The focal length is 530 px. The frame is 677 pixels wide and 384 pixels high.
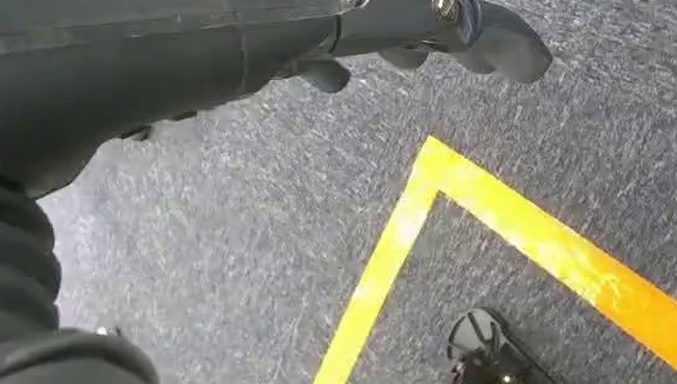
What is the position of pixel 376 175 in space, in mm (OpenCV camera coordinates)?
(53, -23, 716)

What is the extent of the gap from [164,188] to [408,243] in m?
0.652

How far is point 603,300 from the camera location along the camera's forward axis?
1.617 ft

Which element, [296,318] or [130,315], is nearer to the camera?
[296,318]

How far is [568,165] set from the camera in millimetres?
521

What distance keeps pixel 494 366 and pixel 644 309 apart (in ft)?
0.539

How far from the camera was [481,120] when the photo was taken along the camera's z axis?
1.960ft

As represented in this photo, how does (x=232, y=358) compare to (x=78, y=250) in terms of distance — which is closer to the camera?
(x=232, y=358)

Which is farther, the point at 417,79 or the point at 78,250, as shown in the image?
the point at 78,250

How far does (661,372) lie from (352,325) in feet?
1.311

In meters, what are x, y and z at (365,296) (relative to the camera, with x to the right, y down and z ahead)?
(0.039, 0.140, 0.727)

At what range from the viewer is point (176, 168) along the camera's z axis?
1104 mm

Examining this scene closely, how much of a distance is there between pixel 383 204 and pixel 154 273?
0.655m

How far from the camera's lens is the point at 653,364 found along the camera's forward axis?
0.460 metres

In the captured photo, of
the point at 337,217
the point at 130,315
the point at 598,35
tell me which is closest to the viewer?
the point at 598,35

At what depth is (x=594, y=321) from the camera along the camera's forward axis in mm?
500

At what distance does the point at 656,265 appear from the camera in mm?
458

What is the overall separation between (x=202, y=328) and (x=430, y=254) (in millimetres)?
556

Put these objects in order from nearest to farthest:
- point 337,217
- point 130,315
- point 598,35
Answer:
point 598,35 < point 337,217 < point 130,315

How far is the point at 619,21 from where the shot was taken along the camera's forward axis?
48.3 cm

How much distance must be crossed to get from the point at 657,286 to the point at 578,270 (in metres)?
0.076

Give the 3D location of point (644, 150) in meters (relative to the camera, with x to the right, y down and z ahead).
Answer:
(0.290, -0.038, 0.465)

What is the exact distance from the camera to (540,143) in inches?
21.44
